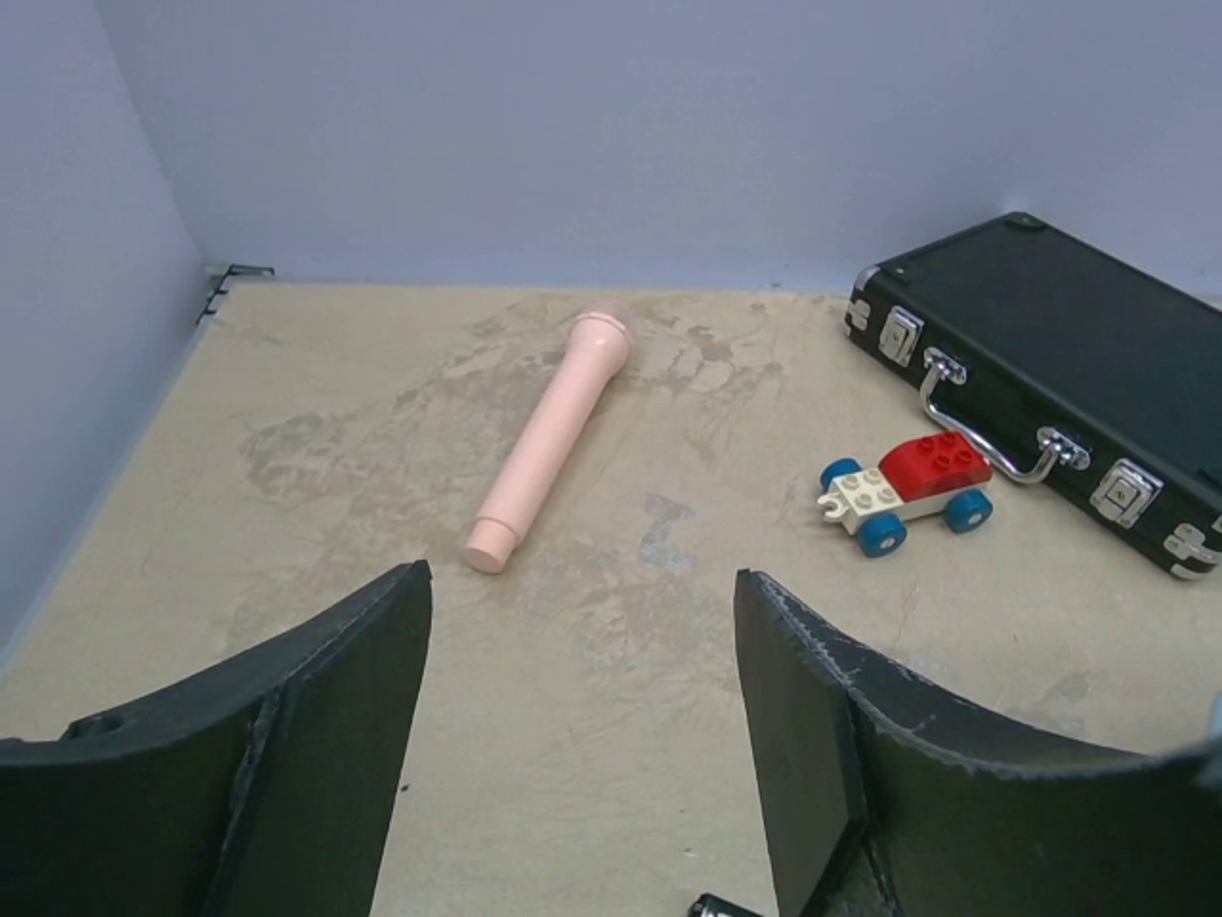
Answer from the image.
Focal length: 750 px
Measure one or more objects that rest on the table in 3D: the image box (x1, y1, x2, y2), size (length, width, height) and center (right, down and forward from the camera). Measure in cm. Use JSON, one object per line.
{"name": "toy block car", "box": [817, 432, 993, 558], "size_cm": [10.4, 5.8, 4.9], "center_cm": [18.0, 2.5, 45.1]}
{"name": "pink flashlight", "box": [462, 302, 632, 573], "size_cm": [21.8, 3.9, 4.5], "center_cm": [-3.7, -1.7, 48.6]}

